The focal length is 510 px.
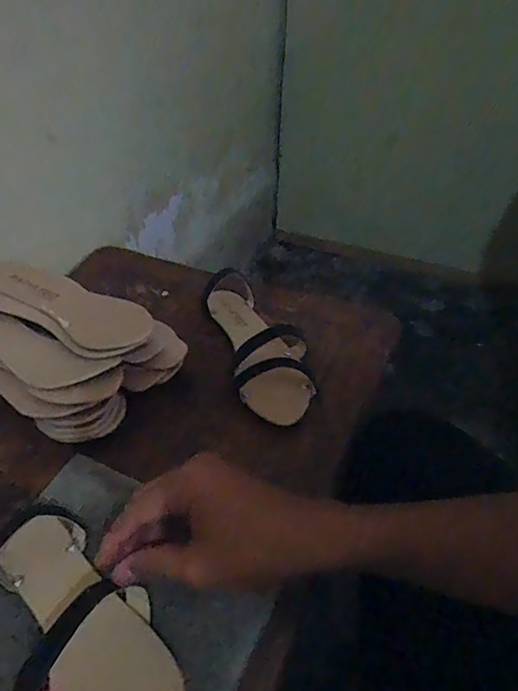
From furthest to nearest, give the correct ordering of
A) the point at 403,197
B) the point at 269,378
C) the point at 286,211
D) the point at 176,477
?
1. the point at 286,211
2. the point at 403,197
3. the point at 269,378
4. the point at 176,477

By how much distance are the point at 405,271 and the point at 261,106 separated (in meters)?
0.610

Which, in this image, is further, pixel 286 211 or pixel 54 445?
pixel 286 211

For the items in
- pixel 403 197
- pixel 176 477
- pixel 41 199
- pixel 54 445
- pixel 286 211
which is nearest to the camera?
pixel 176 477

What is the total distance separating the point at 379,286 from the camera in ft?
4.703

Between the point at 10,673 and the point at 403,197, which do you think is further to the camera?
the point at 403,197

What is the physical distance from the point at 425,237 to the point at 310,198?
31.0cm

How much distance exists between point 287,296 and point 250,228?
21.5cm

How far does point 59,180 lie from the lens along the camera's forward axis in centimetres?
67.7

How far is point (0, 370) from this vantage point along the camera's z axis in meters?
0.512

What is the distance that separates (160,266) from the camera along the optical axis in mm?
715

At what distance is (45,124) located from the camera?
63.1 cm

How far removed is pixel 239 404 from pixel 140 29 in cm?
67.1

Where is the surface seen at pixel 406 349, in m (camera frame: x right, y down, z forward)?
(0.350, 0.009, 1.214)

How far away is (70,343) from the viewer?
52.2 cm

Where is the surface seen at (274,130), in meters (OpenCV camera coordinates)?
(0.034, -0.474, 1.127)

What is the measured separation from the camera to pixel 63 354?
0.512 meters

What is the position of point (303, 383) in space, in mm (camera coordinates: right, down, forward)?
(47, 39, 535)

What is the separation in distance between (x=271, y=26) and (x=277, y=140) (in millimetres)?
248

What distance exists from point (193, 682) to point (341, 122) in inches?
36.44

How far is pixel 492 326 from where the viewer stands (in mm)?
1393

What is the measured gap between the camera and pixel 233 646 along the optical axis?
359mm

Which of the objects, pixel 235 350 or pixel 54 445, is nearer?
pixel 54 445
